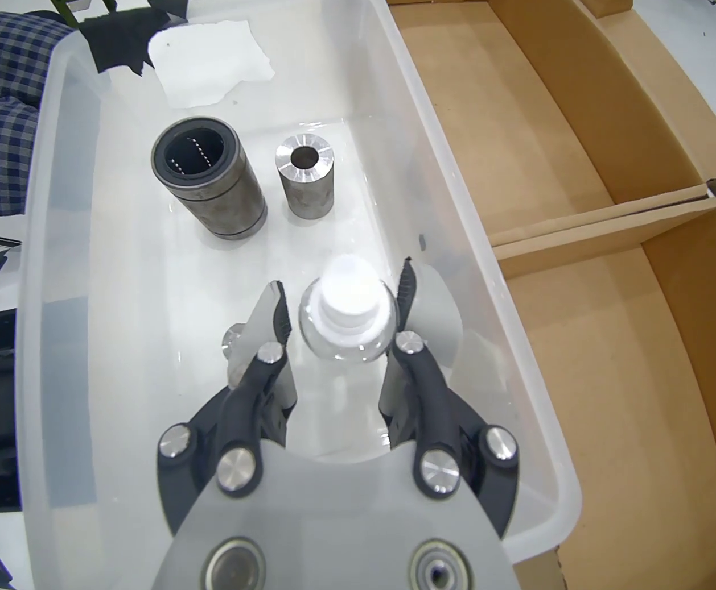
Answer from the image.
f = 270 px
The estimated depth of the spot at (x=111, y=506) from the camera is 16 cm.
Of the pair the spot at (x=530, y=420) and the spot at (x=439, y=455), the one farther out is the spot at (x=530, y=420).
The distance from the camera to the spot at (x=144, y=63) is 15 cm.
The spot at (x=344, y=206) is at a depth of 22 cm.
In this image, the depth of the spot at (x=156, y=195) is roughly 21 cm.
